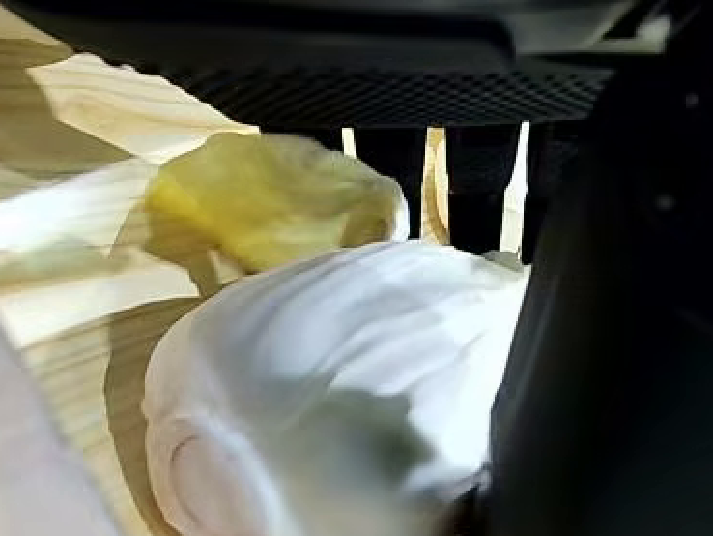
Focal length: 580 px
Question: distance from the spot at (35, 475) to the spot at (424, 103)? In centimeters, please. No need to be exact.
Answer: 6 cm

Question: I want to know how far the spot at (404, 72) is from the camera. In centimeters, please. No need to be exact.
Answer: 6 cm

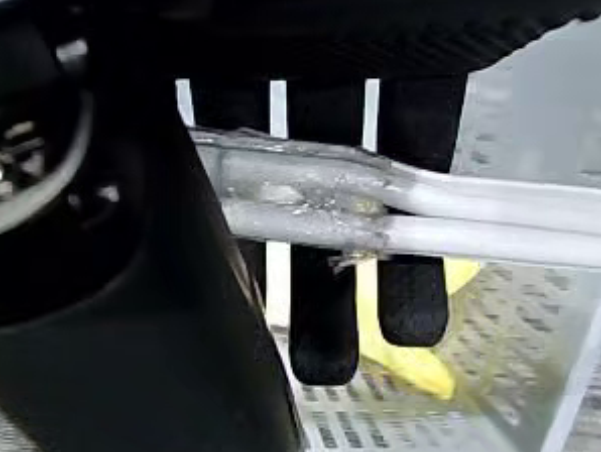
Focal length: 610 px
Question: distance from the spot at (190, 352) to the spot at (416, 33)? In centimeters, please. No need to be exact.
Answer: 4 cm

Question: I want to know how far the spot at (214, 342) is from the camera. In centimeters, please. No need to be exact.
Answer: 7 cm

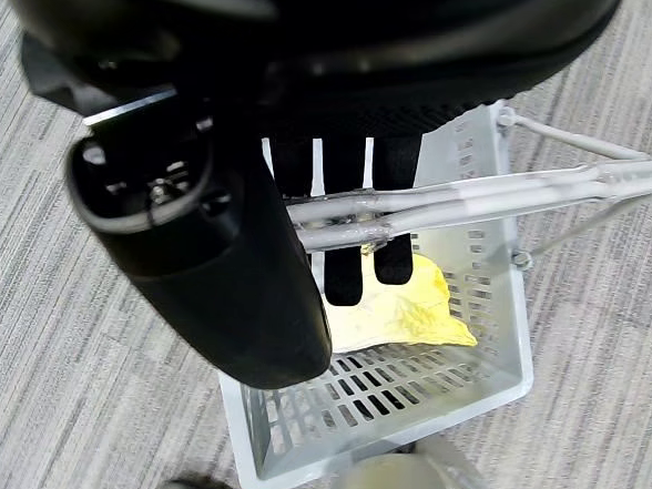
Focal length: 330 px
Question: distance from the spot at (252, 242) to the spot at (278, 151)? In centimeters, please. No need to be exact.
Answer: 7 cm

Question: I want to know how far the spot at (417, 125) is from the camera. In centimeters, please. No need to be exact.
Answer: 7 cm

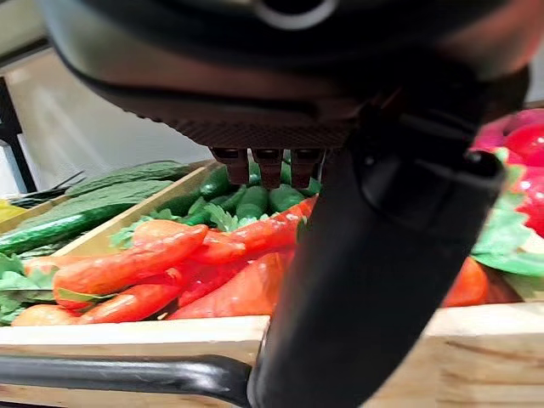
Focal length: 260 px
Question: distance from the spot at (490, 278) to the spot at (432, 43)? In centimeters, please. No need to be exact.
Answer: 14 cm

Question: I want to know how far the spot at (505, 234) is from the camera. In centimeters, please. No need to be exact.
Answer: 14 cm

